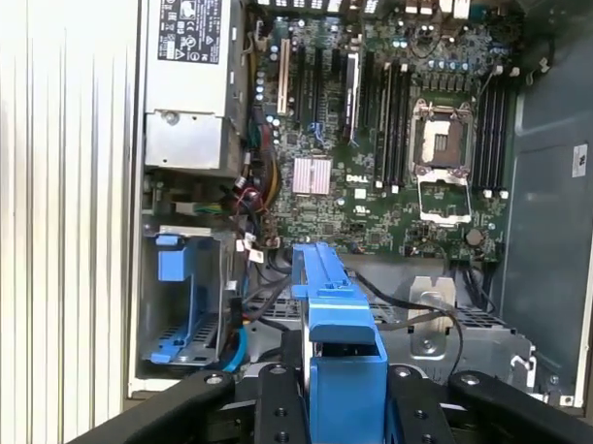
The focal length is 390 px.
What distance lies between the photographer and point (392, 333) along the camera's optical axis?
0.405 meters

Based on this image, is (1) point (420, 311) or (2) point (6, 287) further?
(2) point (6, 287)

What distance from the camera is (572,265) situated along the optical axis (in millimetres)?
366

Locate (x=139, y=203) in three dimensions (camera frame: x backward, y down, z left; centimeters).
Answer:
(-32.8, -1.6, 13.4)

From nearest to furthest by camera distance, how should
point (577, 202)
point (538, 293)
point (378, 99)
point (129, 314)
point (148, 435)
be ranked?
point (148, 435) → point (129, 314) → point (577, 202) → point (538, 293) → point (378, 99)

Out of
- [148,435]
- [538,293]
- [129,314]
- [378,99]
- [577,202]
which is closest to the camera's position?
[148,435]

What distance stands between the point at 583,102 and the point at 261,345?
40.0 cm

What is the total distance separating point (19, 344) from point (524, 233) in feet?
2.163

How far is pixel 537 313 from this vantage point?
0.416 meters

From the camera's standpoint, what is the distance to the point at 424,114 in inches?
18.73

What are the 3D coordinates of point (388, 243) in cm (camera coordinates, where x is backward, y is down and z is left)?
(-48.9, 2.8, -11.7)

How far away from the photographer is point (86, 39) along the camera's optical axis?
48.8 centimetres

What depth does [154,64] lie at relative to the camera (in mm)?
322

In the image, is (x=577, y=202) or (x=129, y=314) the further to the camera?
(x=577, y=202)

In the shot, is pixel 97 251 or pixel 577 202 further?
pixel 97 251

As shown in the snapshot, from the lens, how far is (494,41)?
0.478 meters

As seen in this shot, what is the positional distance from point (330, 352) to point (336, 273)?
43 mm

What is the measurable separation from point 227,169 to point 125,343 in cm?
18.1

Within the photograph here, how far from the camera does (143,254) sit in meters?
0.341

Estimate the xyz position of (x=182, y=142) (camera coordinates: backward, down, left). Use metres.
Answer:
(-0.327, -0.068, 0.096)

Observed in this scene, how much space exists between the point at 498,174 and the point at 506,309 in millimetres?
172

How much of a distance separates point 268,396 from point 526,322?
1.440 ft

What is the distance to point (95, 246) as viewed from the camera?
50.3 centimetres
